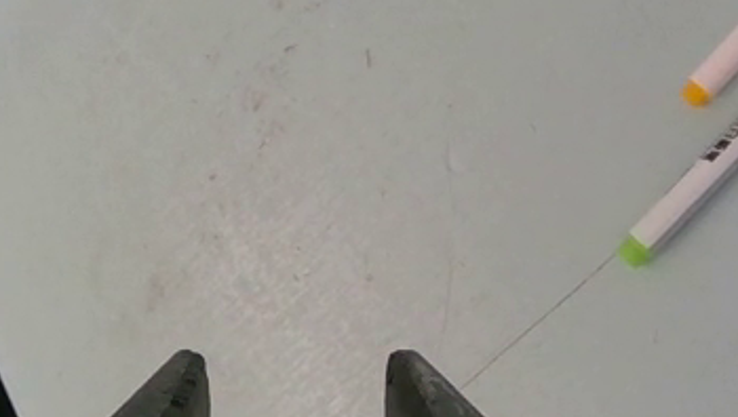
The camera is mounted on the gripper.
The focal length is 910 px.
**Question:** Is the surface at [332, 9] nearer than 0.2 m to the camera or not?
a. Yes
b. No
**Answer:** b.

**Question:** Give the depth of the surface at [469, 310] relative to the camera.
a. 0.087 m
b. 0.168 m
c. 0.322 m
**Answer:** c.

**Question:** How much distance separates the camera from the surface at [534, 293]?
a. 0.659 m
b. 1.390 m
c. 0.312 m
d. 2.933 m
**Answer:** c.

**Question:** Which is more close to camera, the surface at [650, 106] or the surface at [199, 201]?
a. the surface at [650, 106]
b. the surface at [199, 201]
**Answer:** a.

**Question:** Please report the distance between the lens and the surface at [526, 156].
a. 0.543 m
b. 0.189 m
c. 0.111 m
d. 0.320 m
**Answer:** d.

